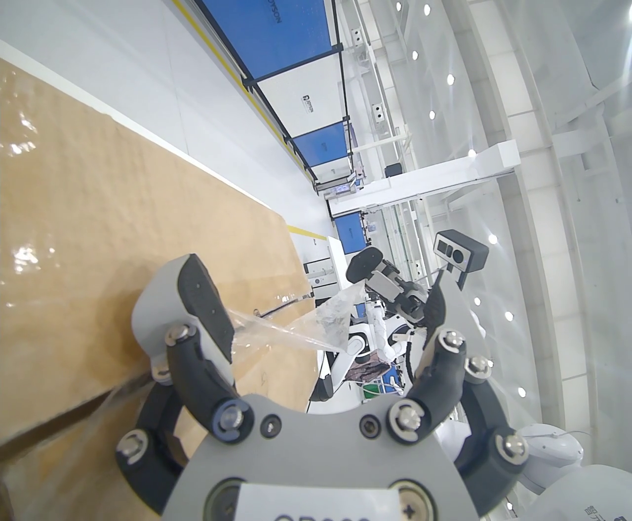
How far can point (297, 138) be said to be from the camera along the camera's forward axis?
364.9 centimetres

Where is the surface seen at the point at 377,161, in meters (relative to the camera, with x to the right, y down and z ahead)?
(1.457, -2.617, 6.227)

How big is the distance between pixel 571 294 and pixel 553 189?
1.956 m

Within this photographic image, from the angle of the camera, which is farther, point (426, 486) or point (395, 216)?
point (395, 216)

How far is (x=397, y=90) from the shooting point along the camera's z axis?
232.51 inches

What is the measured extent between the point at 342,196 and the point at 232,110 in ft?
13.720

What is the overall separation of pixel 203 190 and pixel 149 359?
4.59 inches

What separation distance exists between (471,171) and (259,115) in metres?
4.430

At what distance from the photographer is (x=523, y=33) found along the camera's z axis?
3663 millimetres

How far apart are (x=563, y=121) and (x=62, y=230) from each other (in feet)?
19.550

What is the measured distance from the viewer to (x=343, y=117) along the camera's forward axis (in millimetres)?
3423

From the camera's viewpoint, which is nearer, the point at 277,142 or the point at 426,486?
the point at 426,486

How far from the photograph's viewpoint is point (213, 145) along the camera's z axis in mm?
1684

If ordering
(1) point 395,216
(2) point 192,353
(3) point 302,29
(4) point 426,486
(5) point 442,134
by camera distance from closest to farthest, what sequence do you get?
1. (4) point 426,486
2. (2) point 192,353
3. (3) point 302,29
4. (5) point 442,134
5. (1) point 395,216

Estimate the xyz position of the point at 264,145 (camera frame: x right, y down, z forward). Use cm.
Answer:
(-67.6, -134.2, 271.9)

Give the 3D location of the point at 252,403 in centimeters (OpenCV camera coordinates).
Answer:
(-1.9, 3.9, 6.2)

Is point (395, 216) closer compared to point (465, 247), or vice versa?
point (465, 247)

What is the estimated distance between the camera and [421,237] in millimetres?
6835

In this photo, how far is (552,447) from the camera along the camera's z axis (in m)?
0.423

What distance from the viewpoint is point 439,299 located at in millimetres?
103

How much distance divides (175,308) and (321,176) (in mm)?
5473

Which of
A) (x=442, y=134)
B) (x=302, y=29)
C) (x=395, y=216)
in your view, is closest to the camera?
(x=302, y=29)

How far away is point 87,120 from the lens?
3.58 inches
